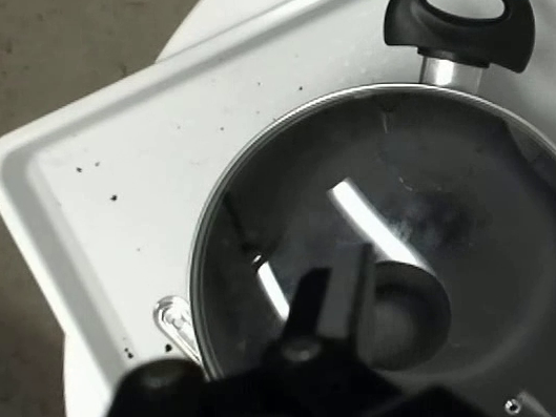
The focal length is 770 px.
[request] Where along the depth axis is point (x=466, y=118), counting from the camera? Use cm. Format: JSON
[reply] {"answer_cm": 44.5}
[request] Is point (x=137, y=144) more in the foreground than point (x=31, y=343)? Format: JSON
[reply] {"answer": true}
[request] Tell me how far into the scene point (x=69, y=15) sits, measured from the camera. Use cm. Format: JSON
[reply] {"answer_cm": 141.3}
